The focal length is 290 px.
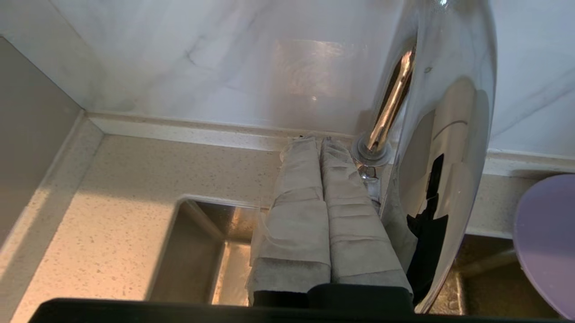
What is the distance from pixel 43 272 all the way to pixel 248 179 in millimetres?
296

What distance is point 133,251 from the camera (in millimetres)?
386

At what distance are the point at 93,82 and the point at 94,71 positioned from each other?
0.082 feet

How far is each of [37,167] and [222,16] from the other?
32.5cm

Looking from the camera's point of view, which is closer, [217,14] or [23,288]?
[217,14]

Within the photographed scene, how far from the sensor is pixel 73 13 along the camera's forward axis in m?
0.28

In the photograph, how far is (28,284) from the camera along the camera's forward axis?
14.51 inches

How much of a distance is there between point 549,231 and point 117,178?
0.61 m

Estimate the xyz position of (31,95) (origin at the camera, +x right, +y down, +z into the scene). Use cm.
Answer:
(-32.1, -8.3, 35.3)

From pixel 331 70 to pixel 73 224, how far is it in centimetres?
40.9

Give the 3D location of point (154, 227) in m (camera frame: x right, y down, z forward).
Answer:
(-0.189, 0.090, 0.401)

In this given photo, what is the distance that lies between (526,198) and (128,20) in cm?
54.2

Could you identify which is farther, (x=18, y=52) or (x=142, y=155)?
(x=142, y=155)

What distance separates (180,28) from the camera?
279mm

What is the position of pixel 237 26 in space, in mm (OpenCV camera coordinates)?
(-48, -127, 267)

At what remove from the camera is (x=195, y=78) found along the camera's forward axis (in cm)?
34.1

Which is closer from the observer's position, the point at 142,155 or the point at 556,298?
the point at 556,298

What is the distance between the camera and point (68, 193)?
40.9cm

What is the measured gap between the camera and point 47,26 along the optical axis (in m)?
0.30

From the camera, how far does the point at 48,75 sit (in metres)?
0.37

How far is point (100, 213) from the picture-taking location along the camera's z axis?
16.17 inches
